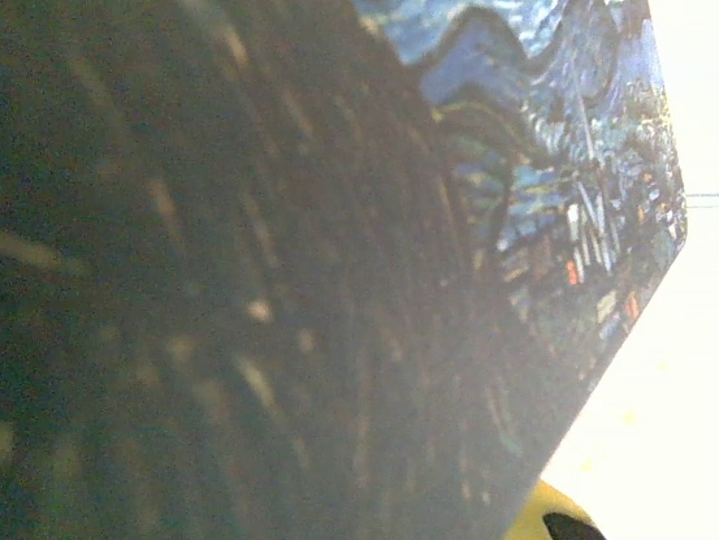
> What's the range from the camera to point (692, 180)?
approx. 30.7 inches
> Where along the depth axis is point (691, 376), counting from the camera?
approx. 28.4 inches
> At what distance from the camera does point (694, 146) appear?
approx. 27.7 inches
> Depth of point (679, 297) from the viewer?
approx. 29.9 inches
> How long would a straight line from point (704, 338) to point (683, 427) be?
approx. 5.3 inches
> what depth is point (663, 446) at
approx. 27.4 inches
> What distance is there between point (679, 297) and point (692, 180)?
approx. 7.3 inches
